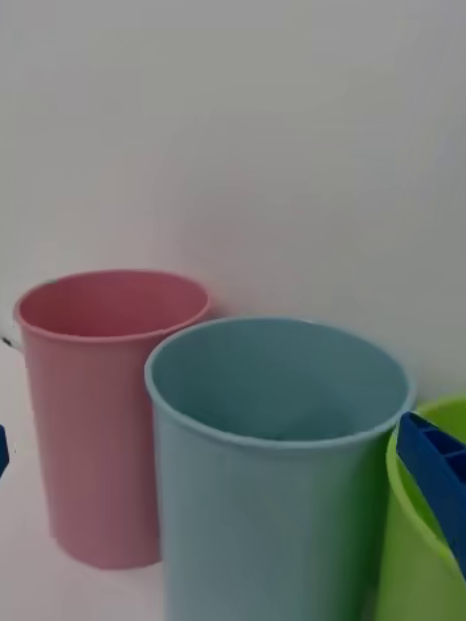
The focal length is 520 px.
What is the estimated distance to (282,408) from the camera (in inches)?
16.43

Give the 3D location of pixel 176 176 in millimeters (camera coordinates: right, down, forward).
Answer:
(-52, -124, 476)

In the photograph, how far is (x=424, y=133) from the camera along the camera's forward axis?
32.9 cm

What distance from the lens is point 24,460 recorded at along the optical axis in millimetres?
578

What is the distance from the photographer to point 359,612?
0.333 meters

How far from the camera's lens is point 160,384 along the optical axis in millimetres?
344

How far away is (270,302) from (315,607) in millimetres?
227

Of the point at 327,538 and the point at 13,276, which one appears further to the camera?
the point at 13,276

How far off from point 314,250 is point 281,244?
0.031 m

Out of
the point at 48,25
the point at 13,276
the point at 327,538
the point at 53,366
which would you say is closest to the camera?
the point at 327,538

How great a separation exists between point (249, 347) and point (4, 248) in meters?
0.502

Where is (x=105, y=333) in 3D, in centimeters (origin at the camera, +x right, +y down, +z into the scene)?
(-12.8, 2.2, 51.7)

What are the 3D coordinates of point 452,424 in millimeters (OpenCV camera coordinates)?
(122, 63, 300)

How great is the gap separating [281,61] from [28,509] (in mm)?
468

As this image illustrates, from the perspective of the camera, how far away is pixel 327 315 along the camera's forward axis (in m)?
0.415

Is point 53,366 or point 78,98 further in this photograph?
point 78,98

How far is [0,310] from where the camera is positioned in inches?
31.99

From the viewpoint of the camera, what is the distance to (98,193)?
0.561m

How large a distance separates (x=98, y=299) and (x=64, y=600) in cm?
26.1

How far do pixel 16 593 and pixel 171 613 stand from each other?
14.7 cm

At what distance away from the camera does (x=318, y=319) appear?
421mm

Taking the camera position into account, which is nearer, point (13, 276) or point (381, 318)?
point (381, 318)

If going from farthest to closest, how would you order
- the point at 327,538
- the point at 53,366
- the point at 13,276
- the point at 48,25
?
the point at 13,276, the point at 48,25, the point at 53,366, the point at 327,538
